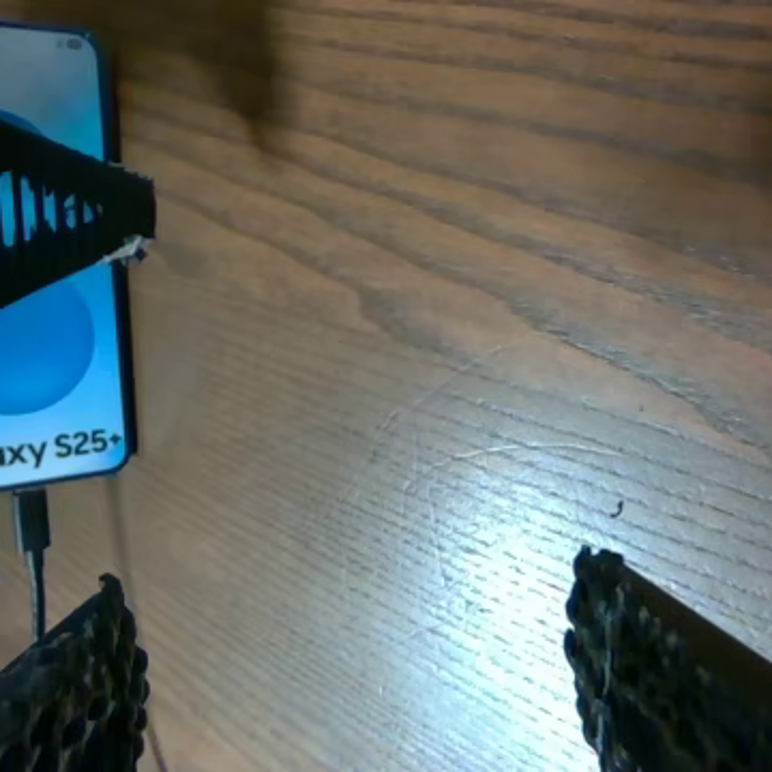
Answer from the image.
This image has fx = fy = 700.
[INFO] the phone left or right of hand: Left.
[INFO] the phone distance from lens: 23.4 cm.
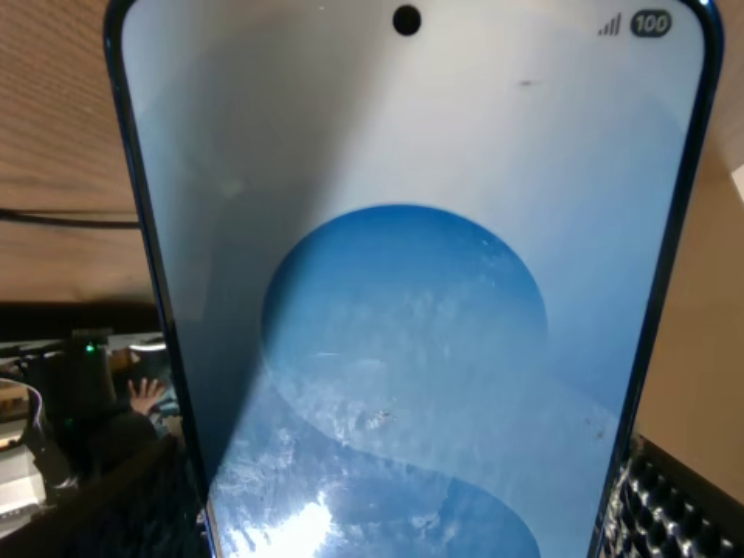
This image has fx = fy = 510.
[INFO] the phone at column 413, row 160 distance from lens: 6.5 cm.
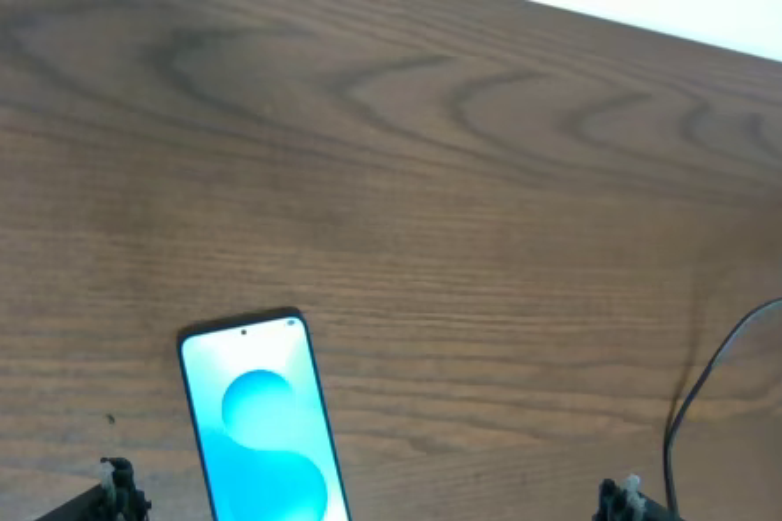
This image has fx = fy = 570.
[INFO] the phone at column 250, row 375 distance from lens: 32.6 cm.
